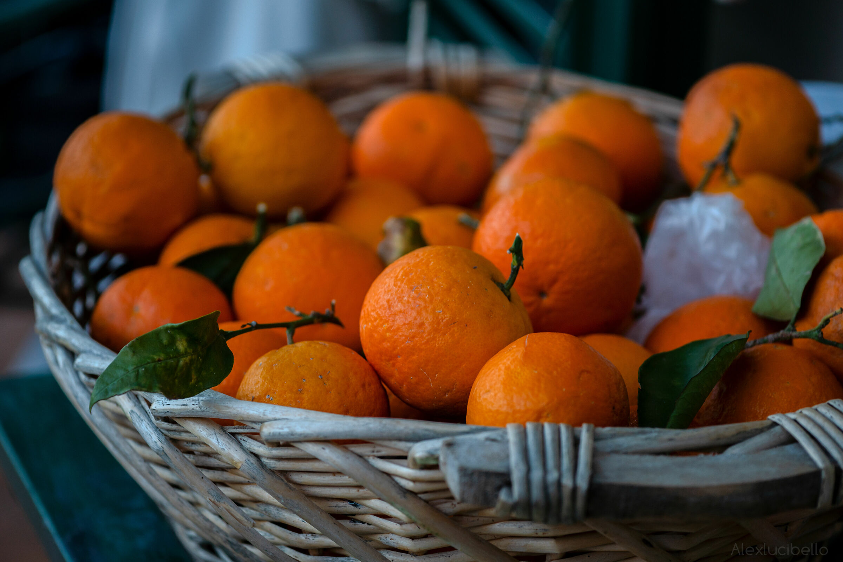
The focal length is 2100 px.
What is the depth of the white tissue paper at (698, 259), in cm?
100.0
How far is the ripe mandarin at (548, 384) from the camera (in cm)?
86.5
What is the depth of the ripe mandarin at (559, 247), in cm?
95.0
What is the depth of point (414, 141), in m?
1.079
